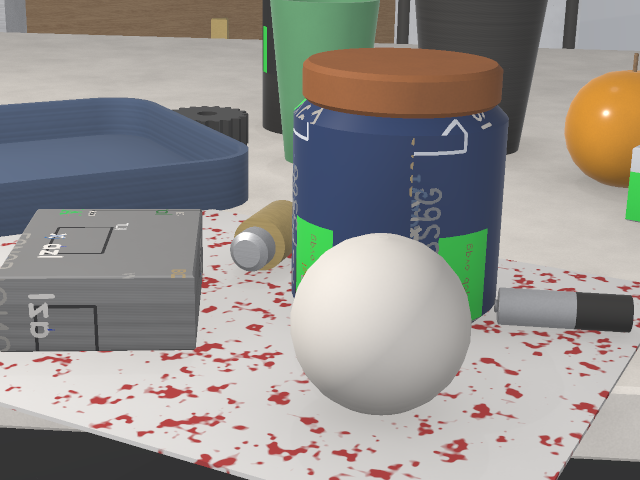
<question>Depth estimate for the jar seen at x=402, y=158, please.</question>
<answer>Approximately 0.376 metres</answer>
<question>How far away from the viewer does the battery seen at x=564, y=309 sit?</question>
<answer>Approximately 0.408 metres</answer>
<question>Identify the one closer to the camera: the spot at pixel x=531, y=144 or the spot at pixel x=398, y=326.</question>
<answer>The spot at pixel x=398, y=326</answer>
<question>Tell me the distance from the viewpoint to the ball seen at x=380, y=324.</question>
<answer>Approximately 0.313 metres</answer>
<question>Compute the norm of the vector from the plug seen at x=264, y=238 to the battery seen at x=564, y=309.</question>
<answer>Approximately 0.128 metres</answer>
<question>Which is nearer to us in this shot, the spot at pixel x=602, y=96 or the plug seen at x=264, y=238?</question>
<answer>The plug seen at x=264, y=238</answer>
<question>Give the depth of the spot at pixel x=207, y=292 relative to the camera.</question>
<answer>Approximately 0.446 metres</answer>
